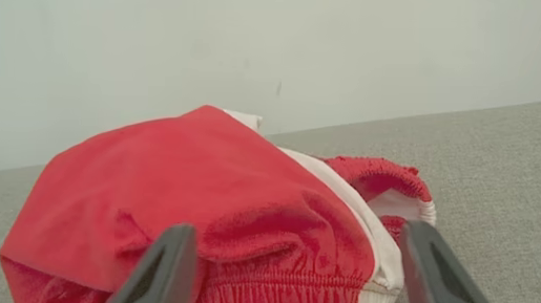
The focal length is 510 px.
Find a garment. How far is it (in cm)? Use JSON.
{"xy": [295, 241], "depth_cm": 18.6}
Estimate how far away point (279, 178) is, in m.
0.195
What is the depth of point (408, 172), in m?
0.256
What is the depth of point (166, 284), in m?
0.091
